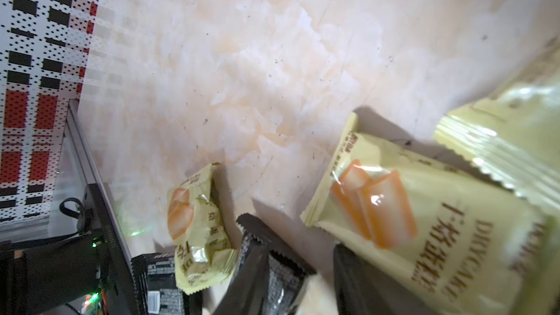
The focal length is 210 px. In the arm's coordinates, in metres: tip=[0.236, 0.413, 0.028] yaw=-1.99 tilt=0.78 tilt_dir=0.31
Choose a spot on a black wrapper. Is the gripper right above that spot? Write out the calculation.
Black wrapper: at (282, 276)
Going straight down, the gripper lands at: (317, 249)
Gap right in the picture ≈ -0.012 m
Gap up in the picture ≈ -0.011 m
Picture right, in the arm's axes = (cos(yaw), sin(yaw)) = (cos(-1.99), sin(-1.99)) = (-0.407, -0.913)
Picture up, in the arm's axes = (-sin(yaw), cos(yaw)) = (0.913, -0.407)
Move = gap right * picture right + gap up * picture up = -0.012 * (-0.407, -0.913) + (-0.011) * (0.913, -0.407) = (-0.005, 0.015) m
New position = tip + move = (0.236, 0.413) + (-0.005, 0.015) = (0.231, 0.428) m
Distance to move = sqrt((-0.005)^2 + 0.015^2) = 0.016 m
Lined up (within 0.02 m)? 0.016 < 0.02, so yes
